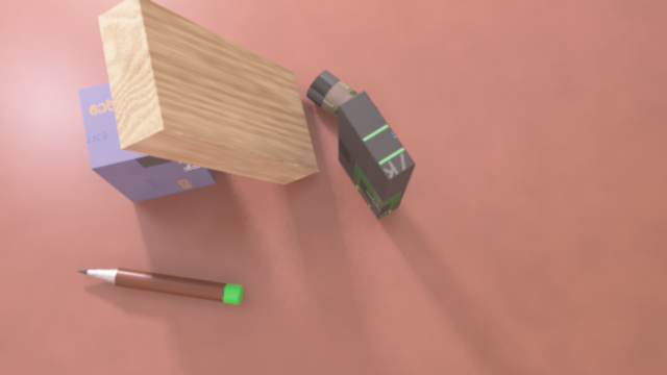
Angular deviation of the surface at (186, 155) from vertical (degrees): 0
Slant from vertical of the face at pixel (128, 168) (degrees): 0
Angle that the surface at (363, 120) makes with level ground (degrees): 0
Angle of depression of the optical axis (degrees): 75
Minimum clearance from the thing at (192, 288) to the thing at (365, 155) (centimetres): 11
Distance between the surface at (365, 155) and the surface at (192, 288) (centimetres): 16
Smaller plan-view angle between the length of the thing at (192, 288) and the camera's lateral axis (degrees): 8
